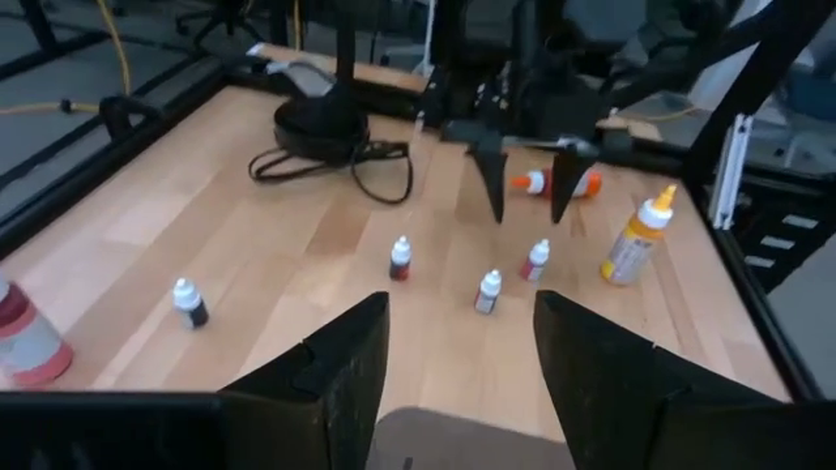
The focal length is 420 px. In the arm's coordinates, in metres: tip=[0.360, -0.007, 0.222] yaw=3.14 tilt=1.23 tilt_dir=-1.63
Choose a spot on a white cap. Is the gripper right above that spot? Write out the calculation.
White cap: pixel (187, 295)
Where the gripper would land: below the image
Error right in the image: about -0.164 m
Error up in the image: about 0.151 m
Image right, in the arm's axes = (cos(yaw), sin(yaw)) = (cos(3.14), sin(3.14)) = (-1.000, 0.002)
Image up, in the arm's axes = (-sin(yaw), cos(yaw)) = (-0.002, -1.000)
Move = error right * image right + error up * image up = -0.164 * (-1.000, 0.002) + 0.151 * (-0.002, -1.000) = (0.164, -0.151) m
New position = tip + move = (0.360, -0.007) + (0.164, -0.151) = (0.524, -0.158) m
Distance to move = sqrt(0.164^2 + (-0.151)^2) = 0.223 m
Lined up (within 0.02 m)? 0.223 >= 0.02, so no
